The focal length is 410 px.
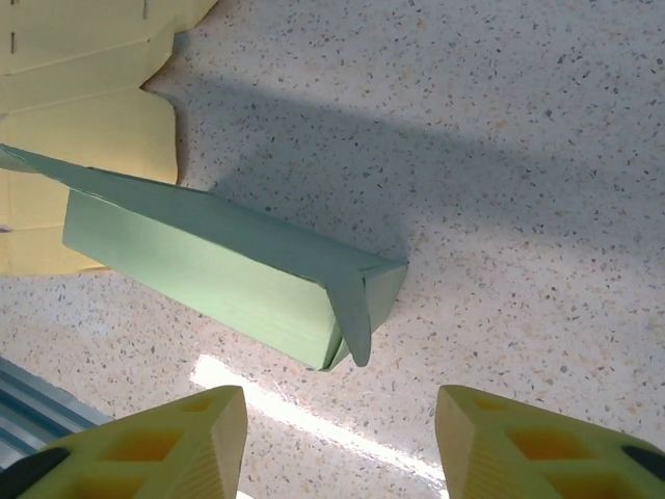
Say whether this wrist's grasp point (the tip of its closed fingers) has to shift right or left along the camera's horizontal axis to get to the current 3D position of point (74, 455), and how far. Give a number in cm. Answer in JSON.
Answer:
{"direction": "left", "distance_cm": 4.1}

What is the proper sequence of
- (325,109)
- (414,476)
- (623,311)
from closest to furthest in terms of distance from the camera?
(623,311), (414,476), (325,109)

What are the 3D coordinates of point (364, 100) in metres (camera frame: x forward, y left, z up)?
(0.264, -0.020, 0.100)

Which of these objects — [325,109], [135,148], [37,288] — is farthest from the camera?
[37,288]

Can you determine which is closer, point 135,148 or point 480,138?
point 480,138

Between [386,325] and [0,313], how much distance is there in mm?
335

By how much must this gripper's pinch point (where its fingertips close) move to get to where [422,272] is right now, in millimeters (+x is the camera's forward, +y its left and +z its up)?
(154, -52, 23)

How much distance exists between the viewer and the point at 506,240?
0.234 metres

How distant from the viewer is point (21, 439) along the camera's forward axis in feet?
1.091

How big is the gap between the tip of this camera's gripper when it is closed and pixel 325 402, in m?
0.178

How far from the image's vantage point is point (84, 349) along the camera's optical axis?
1.049 feet

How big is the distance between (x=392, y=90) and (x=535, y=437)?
23.2 cm

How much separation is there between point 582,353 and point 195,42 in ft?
1.092

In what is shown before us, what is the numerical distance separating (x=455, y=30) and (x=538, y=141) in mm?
87

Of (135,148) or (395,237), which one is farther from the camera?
(135,148)

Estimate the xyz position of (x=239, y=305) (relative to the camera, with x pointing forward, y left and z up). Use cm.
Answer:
(16.6, 3.9, -2.1)

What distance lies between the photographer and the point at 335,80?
10.65 inches

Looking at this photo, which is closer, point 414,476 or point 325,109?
point 414,476

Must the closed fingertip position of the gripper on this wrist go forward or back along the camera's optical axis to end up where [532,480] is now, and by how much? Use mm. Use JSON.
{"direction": "back", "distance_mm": 39}

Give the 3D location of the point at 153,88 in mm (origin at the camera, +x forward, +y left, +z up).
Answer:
(314, 141, 128)

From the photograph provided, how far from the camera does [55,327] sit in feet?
1.082

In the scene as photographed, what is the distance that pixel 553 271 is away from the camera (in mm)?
226

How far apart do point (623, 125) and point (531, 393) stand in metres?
0.156

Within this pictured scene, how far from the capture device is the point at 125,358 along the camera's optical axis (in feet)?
1.010

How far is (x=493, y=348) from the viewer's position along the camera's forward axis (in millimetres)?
233

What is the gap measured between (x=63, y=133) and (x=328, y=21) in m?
0.237

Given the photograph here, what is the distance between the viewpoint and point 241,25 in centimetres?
29.4
